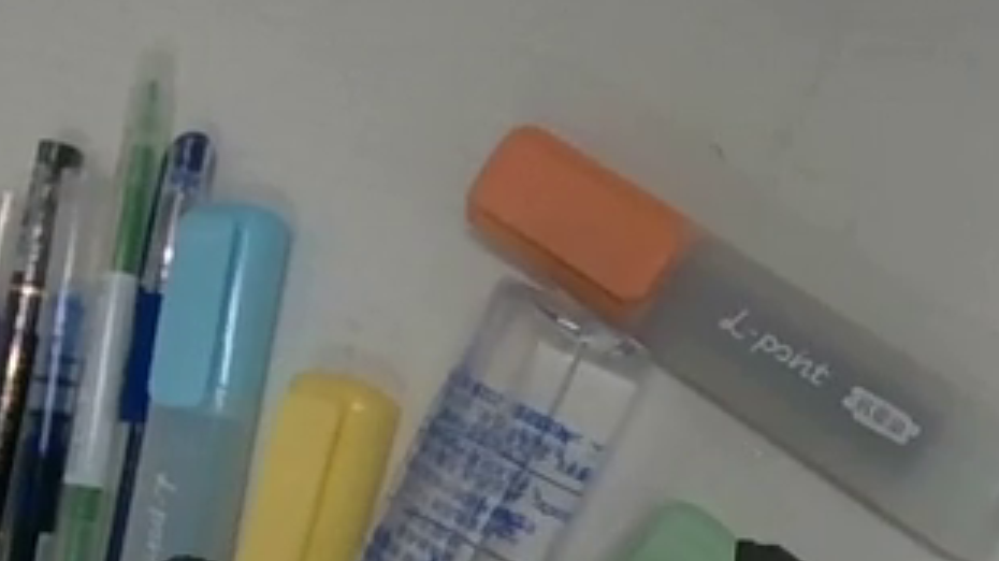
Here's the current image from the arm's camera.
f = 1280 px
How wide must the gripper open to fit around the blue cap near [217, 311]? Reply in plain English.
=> To grasp the blue cap near [217, 311], the gripper must open about 0.023 meters.
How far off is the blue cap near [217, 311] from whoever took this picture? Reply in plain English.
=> The range from the camera to the blue cap near [217, 311] is 0.260 meters.
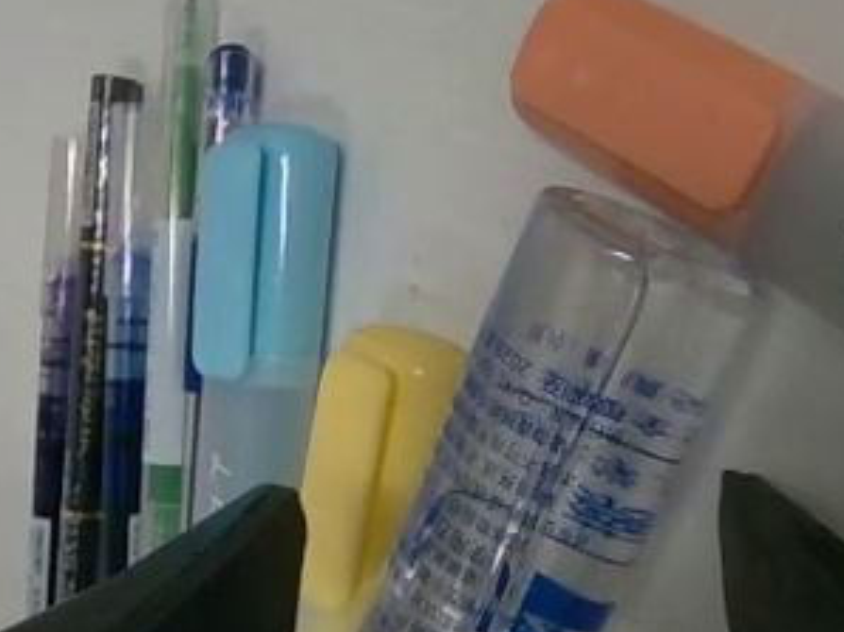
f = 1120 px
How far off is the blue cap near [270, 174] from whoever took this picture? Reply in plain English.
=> The range from the camera to the blue cap near [270, 174] is 0.190 meters.
